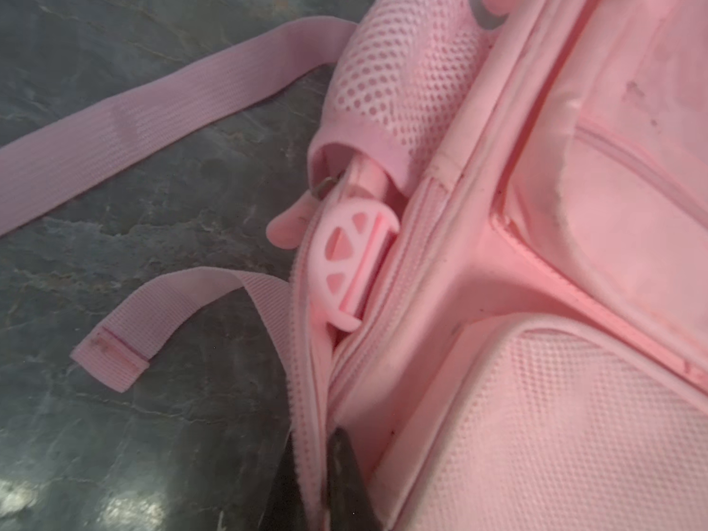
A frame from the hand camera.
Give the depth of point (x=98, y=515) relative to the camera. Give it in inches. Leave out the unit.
4.6
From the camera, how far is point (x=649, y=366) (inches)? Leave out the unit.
4.5
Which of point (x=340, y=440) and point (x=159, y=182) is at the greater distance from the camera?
point (x=159, y=182)
